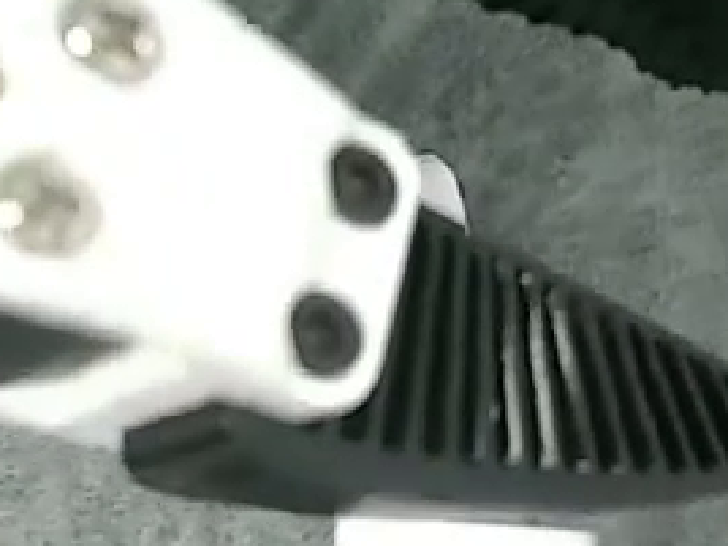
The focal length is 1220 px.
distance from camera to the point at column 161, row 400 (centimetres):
8.3
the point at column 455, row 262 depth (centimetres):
9.1
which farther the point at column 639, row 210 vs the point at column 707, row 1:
point at column 639, row 210
